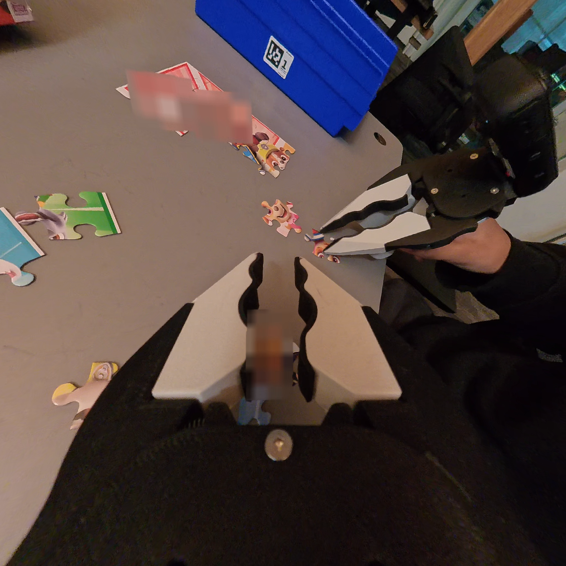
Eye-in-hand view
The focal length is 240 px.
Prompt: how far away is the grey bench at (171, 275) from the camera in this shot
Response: Somewhere near 0.179 m.

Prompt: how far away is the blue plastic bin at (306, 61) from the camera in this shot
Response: Somewhere near 0.331 m.

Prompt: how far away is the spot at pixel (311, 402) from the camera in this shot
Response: Somewhere near 0.191 m.

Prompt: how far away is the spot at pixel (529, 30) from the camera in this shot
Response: Somewhere near 3.704 m.

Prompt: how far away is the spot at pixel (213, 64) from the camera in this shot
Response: Somewhere near 0.315 m.

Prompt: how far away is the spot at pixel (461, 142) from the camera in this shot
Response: Somewhere near 3.383 m.

